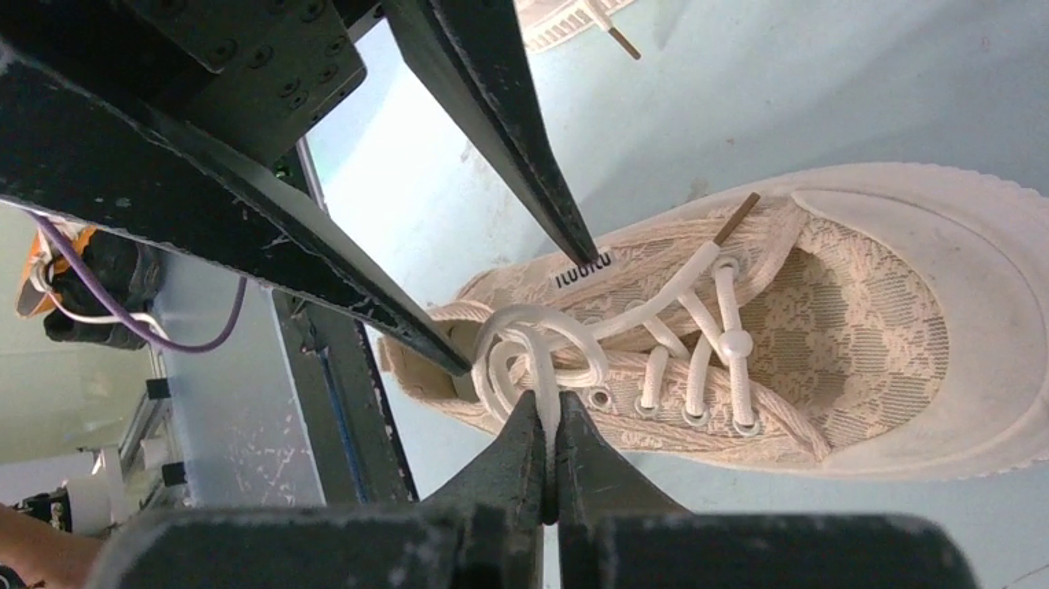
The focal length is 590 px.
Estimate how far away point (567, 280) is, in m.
0.209
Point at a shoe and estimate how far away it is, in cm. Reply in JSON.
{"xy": [917, 357], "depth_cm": 14.8}
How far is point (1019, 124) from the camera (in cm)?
16.9
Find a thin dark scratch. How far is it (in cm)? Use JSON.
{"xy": [1011, 584], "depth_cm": 17.6}
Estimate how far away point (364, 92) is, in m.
0.418
